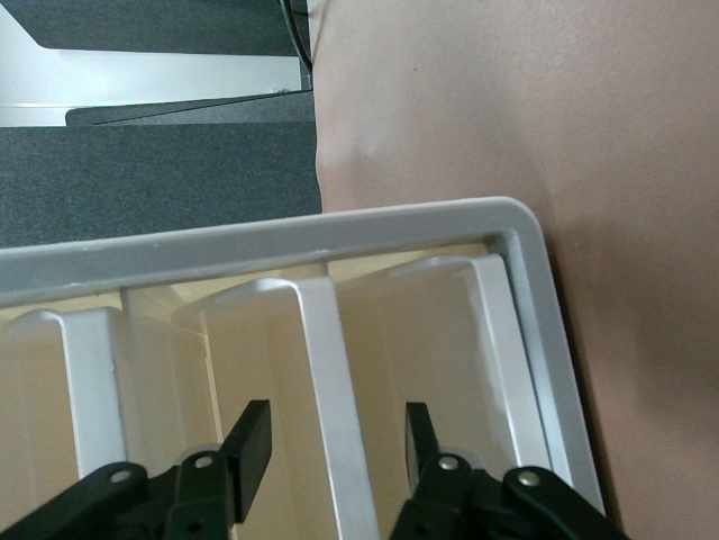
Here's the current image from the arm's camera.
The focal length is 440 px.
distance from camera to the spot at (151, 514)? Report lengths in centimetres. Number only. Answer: 10.4
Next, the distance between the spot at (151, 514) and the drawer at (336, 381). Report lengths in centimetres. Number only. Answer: 5.9
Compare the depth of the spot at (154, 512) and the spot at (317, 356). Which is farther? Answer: spot at (317, 356)
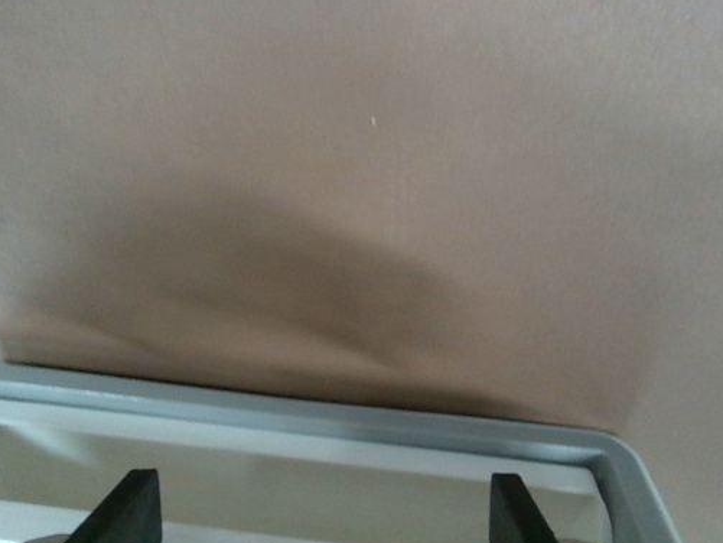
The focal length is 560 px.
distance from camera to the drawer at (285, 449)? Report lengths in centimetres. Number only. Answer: 21.1
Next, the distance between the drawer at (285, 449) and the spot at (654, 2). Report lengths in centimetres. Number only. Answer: 18.6
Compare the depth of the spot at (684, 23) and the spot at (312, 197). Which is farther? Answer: spot at (312, 197)
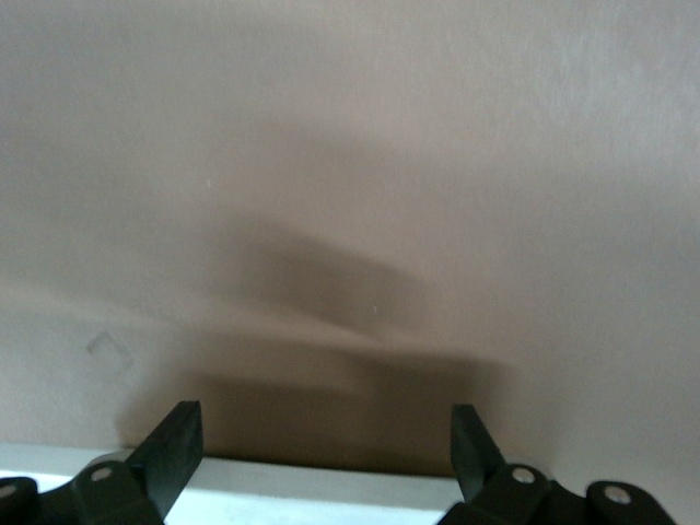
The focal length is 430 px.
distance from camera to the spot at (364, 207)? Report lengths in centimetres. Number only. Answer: 18.6
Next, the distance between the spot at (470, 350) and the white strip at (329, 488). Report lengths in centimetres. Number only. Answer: 11.8
